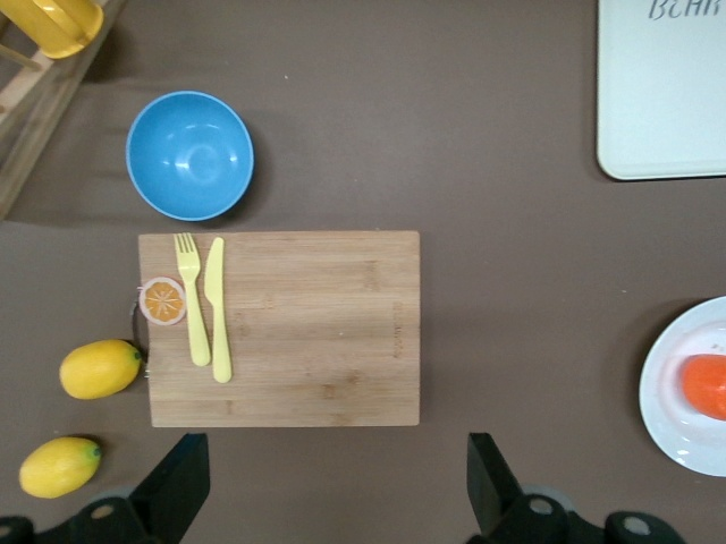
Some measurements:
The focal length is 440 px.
Prompt: From this vantage point, how far off is the spot at pixel (96, 398), in centimeters?
Response: 50.9

Prompt: From this vantage point, how far off is the spot at pixel (248, 268), in centimeters?
Response: 51.9

Prompt: Please tell me the depth of the spot at pixel (564, 234) as seen from the camera. (Unit: centimeters)
Response: 52.6

Prompt: depth of the spot at pixel (311, 390)
(Unit: centimeters)
Response: 53.5

Prompt: Give me the range from the camera to the spot at pixel (138, 279). (Unit: centimeters)
Response: 53.0

